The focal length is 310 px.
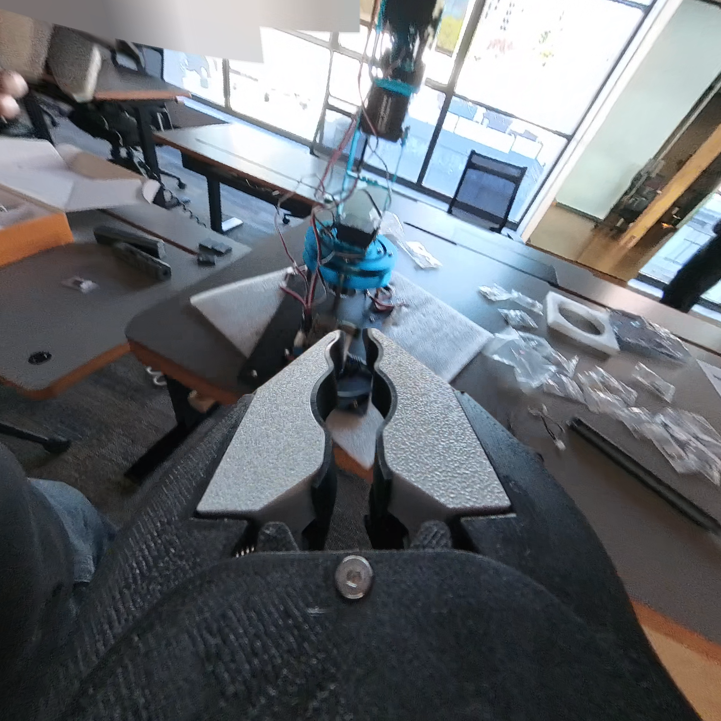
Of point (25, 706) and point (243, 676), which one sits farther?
point (25, 706)

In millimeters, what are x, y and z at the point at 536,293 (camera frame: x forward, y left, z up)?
(630, -352, 134)

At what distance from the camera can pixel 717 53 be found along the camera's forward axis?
74.77 inches

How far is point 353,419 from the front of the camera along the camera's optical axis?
30.8 centimetres

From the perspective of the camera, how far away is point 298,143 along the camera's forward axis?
143.51 inches

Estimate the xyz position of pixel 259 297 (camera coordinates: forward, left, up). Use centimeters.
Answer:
(39.7, 13.0, 8.1)

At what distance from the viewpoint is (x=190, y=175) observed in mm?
3028

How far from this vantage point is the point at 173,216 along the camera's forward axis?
1.147m

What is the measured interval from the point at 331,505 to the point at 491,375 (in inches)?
14.95

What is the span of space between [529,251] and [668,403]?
0.469 metres

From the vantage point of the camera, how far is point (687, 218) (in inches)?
93.33

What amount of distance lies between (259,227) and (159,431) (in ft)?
6.667

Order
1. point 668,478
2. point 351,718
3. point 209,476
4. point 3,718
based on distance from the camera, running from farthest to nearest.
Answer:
point 668,478, point 3,718, point 209,476, point 351,718

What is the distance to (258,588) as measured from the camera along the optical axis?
0.049 m

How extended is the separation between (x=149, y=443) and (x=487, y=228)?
2.543 meters

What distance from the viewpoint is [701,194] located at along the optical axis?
2279 millimetres

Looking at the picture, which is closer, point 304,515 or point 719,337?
point 304,515

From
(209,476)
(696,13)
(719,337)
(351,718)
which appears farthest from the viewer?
(696,13)

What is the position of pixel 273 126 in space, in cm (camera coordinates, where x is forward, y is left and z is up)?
(363.2, 102.4, 273.6)

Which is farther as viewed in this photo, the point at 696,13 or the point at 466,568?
the point at 696,13

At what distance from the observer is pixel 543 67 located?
2.634 meters

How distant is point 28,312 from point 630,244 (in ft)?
11.919

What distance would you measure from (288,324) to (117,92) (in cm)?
245.6
